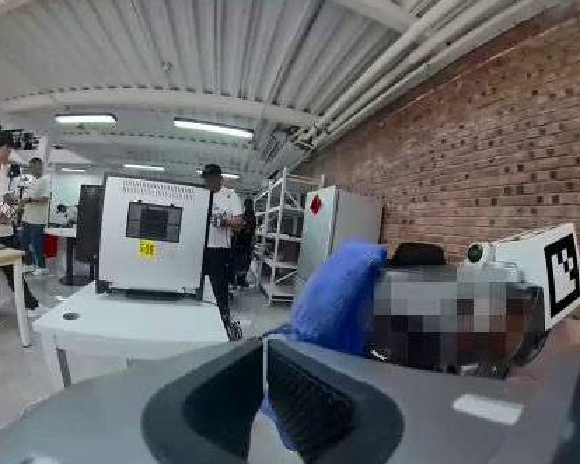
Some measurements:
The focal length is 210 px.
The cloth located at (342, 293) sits 13.6 cm from the camera.
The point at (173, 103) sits 240.1 cm from the camera.
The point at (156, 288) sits 70.2 cm from the camera.
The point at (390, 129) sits 192.0 cm from the camera.
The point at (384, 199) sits 196.6 cm from the camera.
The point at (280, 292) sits 313.5 cm from the camera.
